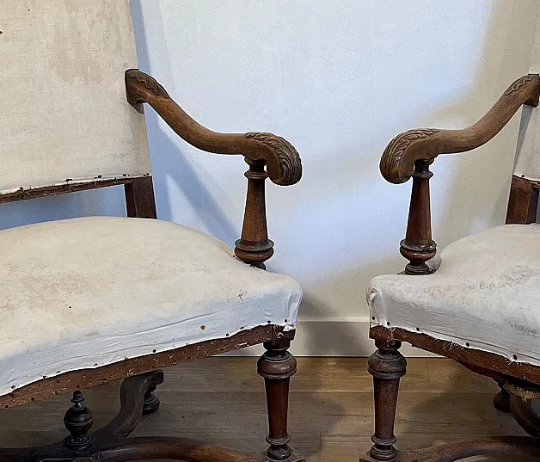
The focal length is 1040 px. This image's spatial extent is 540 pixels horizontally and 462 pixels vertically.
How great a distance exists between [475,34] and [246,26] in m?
0.54

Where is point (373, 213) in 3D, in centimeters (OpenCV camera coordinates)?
(26, -4, 255)

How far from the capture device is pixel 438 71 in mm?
2429

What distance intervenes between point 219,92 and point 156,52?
0.57 feet

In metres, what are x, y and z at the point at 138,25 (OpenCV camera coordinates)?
(-0.31, -0.48, 2.45)

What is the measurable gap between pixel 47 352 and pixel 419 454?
80 centimetres

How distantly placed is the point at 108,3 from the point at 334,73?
1.90 feet

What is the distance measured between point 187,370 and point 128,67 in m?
0.83

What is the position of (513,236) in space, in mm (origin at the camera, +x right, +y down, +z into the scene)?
(476, 10, 2010)

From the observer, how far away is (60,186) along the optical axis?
2139mm

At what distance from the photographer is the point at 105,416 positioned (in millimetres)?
2425

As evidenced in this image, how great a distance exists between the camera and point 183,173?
2.56 m

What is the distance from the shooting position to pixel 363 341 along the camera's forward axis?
265 cm

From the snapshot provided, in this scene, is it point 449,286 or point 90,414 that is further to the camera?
point 90,414

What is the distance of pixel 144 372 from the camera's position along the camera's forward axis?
181 centimetres

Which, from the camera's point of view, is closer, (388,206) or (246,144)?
(246,144)

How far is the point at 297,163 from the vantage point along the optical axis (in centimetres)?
184

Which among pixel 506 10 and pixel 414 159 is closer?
pixel 414 159

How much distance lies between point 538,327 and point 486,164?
84cm

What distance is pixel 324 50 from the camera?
2430mm

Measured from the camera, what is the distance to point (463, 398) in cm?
244

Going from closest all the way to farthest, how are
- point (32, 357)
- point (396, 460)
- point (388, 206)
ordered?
point (32, 357), point (396, 460), point (388, 206)

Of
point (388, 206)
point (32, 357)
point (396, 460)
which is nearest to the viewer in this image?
point (32, 357)
